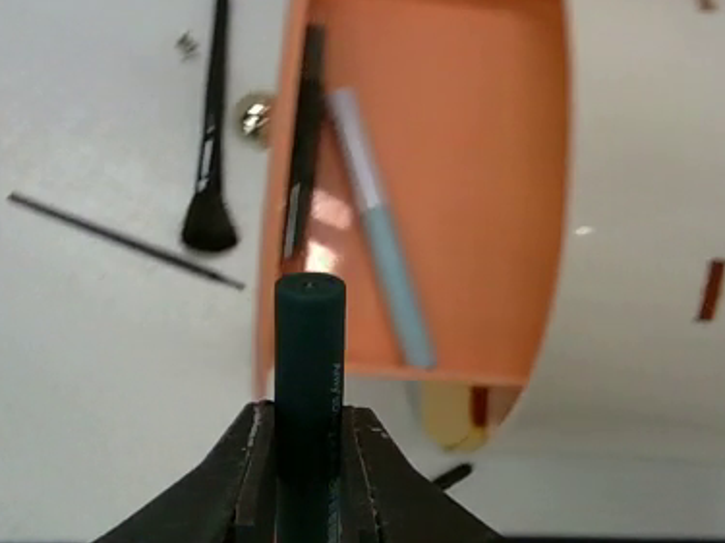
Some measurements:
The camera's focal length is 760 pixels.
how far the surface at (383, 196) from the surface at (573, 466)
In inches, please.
It's about 10.3 in.
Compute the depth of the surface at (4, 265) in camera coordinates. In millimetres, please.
469 mm or so.
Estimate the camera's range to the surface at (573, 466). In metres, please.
It's roughly 0.491 m from the lens.
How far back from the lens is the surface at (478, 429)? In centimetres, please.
About 33.6 cm.
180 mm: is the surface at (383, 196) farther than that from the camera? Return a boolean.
True
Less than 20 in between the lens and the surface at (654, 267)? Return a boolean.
True
